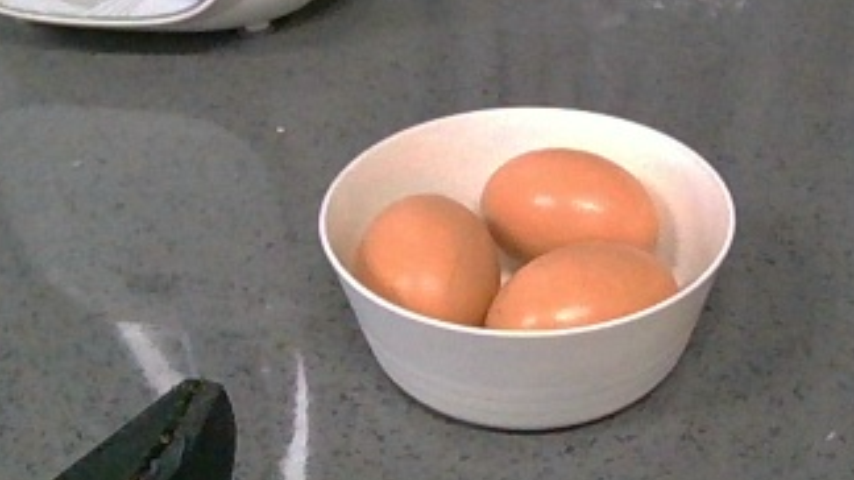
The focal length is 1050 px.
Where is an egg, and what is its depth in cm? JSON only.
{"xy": [594, 280], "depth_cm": 27.6}
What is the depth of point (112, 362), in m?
0.313
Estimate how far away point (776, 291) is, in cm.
34.5
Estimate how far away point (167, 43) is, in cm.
51.8
